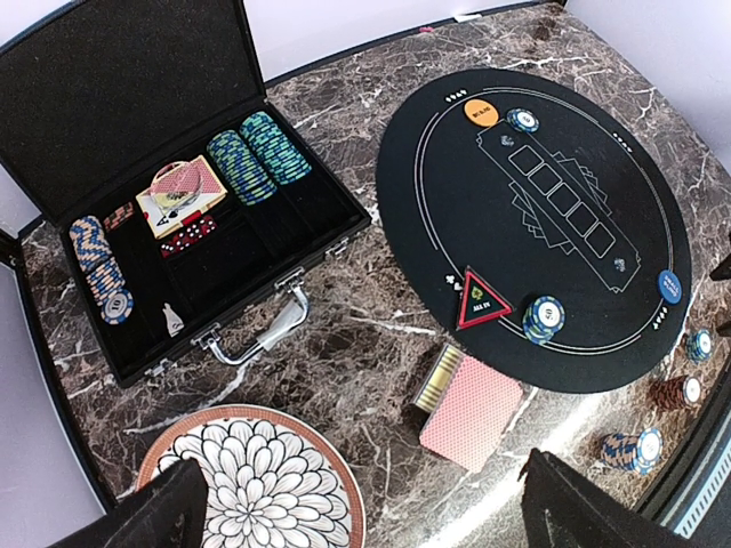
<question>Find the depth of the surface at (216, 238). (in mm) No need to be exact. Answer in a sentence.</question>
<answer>The surface at (216, 238) lies at roughly 383 mm from the camera.</answer>
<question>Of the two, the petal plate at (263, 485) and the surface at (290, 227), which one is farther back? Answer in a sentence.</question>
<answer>Comparing the petal plate at (263, 485) with the surface at (290, 227), the object at greater depth is the surface at (290, 227).</answer>
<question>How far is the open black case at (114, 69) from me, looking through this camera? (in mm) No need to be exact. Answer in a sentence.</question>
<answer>Looking through the camera, the open black case at (114, 69) is about 296 mm away.</answer>
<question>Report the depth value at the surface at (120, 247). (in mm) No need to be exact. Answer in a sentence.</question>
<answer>Seen from the camera, the surface at (120, 247) lies at a depth of 364 mm.</answer>
